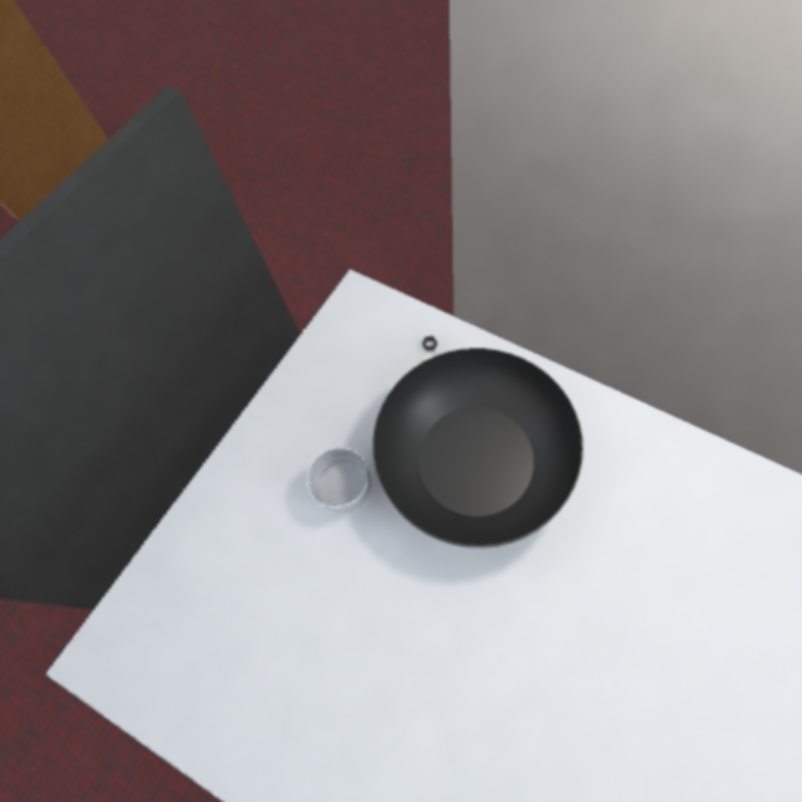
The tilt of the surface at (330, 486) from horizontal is 1 degree.
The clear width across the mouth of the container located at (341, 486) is 2.7 in.
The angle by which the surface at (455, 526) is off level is 41 degrees.
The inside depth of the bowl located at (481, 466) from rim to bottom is 2.8 in.
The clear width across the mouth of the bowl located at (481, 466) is 9.4 in.
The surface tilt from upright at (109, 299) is 0 degrees.
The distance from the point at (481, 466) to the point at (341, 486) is 6.9 in.
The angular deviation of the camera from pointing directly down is 25 degrees.
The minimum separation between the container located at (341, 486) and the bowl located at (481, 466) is 0.5 in.
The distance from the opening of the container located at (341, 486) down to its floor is 1.6 in.
